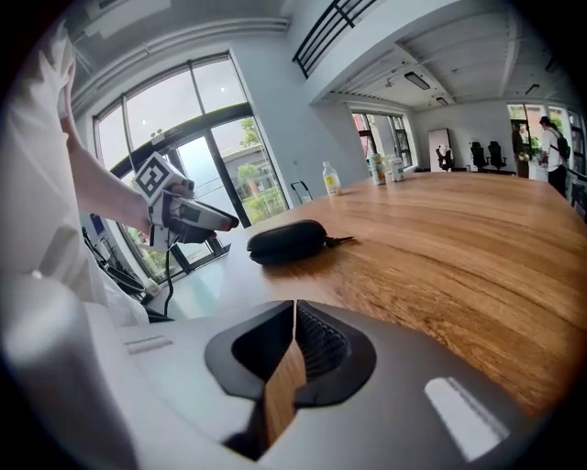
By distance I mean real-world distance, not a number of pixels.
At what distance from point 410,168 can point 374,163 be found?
4.751 meters

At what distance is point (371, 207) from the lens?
36.7 centimetres

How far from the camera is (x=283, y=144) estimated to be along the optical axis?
7.556 ft

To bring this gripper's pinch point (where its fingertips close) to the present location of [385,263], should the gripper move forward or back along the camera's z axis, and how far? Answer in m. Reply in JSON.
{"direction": "forward", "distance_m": 0.064}

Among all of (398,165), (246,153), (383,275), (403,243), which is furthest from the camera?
(246,153)

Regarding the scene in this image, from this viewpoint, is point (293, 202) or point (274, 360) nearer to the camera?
point (274, 360)

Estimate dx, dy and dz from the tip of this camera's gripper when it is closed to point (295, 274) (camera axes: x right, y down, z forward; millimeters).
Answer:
(7, 15, 118)

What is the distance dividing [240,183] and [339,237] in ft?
9.051

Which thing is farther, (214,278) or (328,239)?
(214,278)

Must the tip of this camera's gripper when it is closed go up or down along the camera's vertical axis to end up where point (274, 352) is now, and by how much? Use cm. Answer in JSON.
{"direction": "down", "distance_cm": 2.5}

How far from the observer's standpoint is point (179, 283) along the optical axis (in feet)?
7.332

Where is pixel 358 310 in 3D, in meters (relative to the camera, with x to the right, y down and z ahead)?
(0.066, 0.082, 0.129)

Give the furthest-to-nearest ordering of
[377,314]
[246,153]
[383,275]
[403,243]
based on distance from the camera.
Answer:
[246,153], [403,243], [383,275], [377,314]

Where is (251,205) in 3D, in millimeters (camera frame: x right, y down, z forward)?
(-890, -580, 2732)

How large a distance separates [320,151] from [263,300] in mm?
2970

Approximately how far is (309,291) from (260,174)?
9.426ft

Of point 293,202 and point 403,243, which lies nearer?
point 403,243

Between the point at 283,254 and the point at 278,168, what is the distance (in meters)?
2.493

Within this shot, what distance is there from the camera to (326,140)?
2521 mm

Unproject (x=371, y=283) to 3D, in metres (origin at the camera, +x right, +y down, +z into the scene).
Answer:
(0.093, 0.061, 0.154)

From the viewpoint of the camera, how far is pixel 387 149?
339.2 cm

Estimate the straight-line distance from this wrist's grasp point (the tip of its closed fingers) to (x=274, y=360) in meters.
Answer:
0.046

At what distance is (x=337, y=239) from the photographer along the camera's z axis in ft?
0.875

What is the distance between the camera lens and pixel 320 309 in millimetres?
90

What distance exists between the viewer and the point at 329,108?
7.704ft

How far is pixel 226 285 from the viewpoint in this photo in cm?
26.6

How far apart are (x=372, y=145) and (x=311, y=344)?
182.32 inches
